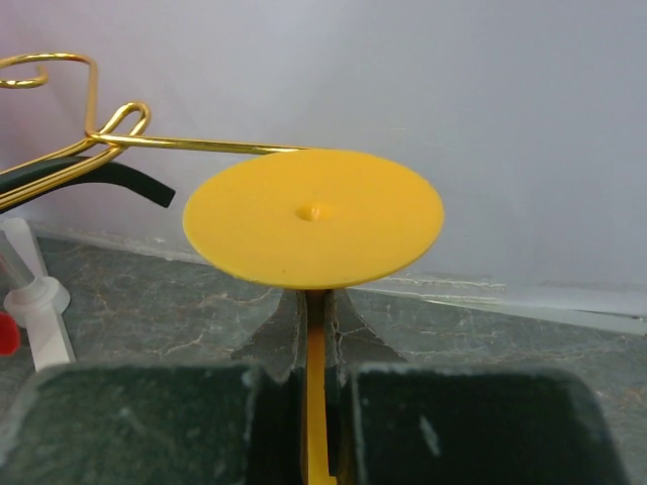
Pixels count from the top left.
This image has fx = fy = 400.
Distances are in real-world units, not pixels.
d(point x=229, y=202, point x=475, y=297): 38 centimetres.
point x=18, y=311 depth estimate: 43 centimetres.
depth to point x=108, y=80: 37 centimetres.
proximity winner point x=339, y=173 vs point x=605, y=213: Point x=339, y=173.
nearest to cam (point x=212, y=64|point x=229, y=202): Point x=229, y=202.
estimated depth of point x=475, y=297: 43 centimetres.
